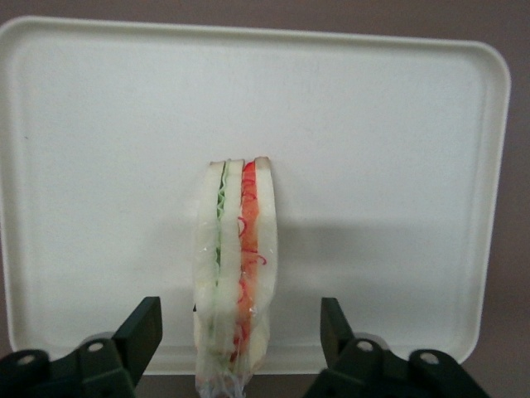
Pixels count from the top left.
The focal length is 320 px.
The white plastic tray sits 24.7 cm from the camera.
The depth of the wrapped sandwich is 18.1 cm.
